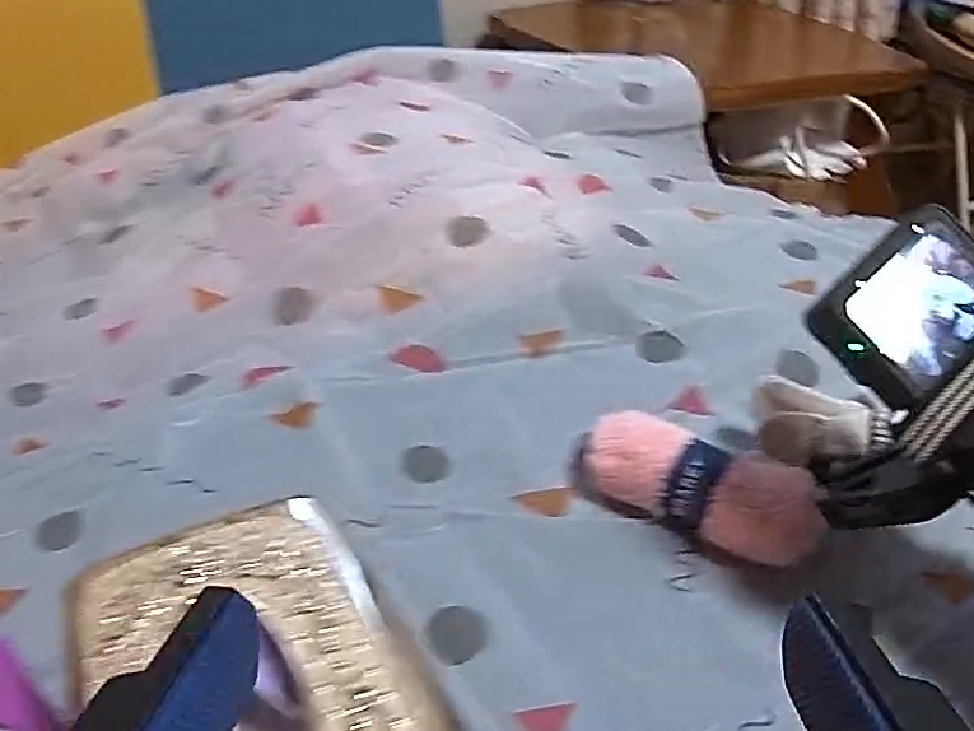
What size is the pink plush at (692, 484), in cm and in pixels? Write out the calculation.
True span ~ 13.3 cm
Edge pixels: (588, 444), (821, 534)
Apparent span = sqrt((821 - 588)**2 + (534 - 444)**2) = 250 px
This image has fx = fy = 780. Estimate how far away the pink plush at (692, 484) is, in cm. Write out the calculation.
Distance from the camera = focal length * true span / apparent span = 780 * 13.3 / 250 = 41.5 cm
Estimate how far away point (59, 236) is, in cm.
70.8
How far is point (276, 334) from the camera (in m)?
0.552
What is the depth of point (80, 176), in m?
0.754
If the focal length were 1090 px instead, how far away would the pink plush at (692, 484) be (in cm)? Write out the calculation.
Distance from the camera = focal length * true span / apparent span = 1090 * 13.3 / 250 = 58.0 cm
